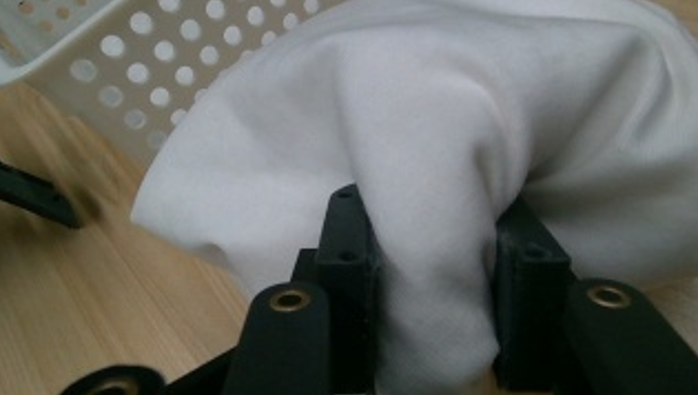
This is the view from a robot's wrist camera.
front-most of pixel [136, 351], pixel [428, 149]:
pixel [428, 149]
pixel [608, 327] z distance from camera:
2.3in
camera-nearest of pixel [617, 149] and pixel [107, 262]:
pixel [617, 149]
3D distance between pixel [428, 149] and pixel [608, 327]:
1.4in
